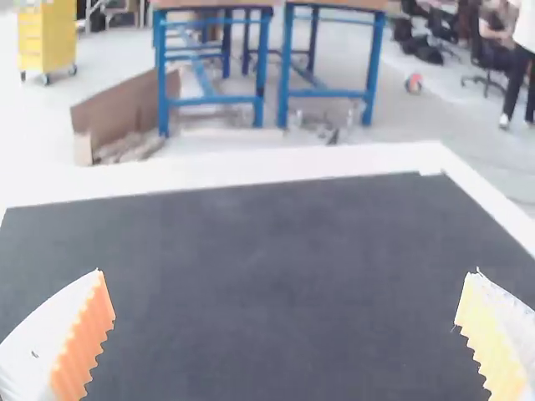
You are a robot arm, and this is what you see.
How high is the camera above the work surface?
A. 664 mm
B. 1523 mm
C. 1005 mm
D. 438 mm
D
